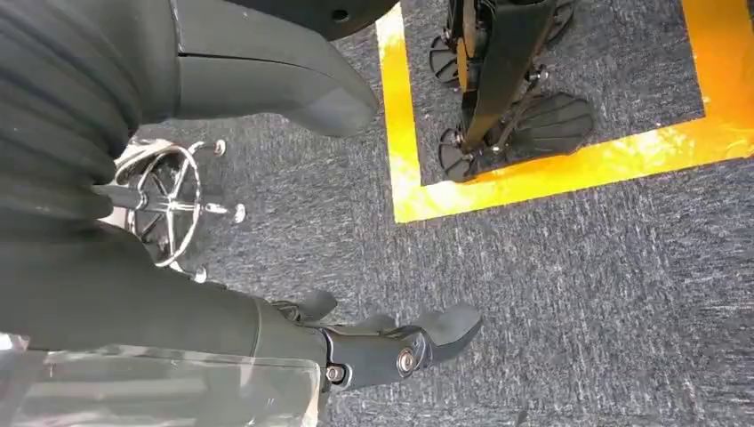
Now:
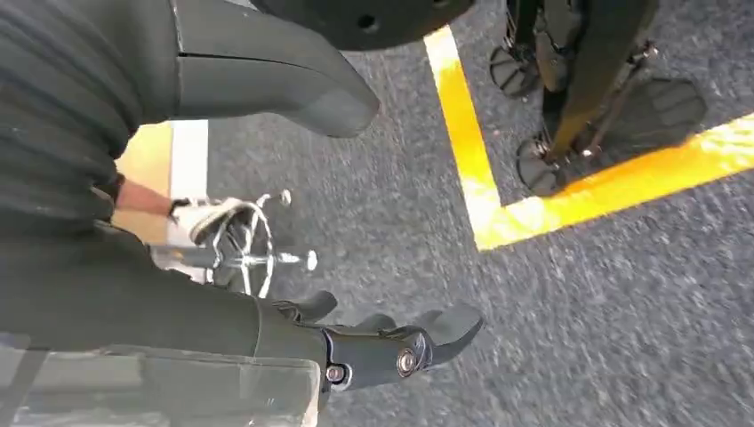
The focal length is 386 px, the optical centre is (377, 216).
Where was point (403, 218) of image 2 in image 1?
[332, 183]
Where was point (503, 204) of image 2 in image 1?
[423, 183]
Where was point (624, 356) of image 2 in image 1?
[498, 325]
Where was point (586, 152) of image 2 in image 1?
[495, 148]
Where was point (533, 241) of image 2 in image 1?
[442, 220]
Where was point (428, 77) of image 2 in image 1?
[373, 51]
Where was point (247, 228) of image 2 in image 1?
[176, 172]
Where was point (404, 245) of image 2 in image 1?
[330, 209]
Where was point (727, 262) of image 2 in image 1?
[585, 256]
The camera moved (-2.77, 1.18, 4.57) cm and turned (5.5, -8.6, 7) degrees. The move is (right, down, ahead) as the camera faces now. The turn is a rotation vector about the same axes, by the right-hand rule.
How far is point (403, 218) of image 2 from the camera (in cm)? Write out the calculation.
In image 1: (332, 183)
Lens distortion: small
With the camera's turn undone = (332, 183) rotated by (-5.5, 8.6, -7) degrees = (389, 222)
Parallax in x = 389 - 403 = -14 px
Pixels from centre = 389 - 377 = 12 px
Depth = (focal length * move right - pixels from centre * move ahead) / parallax = (386 * (-2.77) - 12 * 4.57) / (-14) = (-1069.22 - 54.84) / (-14) = -1124.06 / (-14) = 80.3 cm
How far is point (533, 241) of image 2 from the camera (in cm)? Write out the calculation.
In image 1: (442, 220)
Lens distortion: small
With the camera's turn undone = (442, 220) rotated by (-5.5, 8.6, -7) degrees = (506, 246)
Parallax in x = 506 - 533 = -27 px
Pixels from centre = 506 - 377 = 129 px
Depth = (focal length * move right - pixels from centre * move ahead) / parallax = (386 * (-2.77) - 129 * 4.57) / (-27) = (-1069.22 - 589.53) / (-27) = -1658.75 / (-27) = 61.4 cm
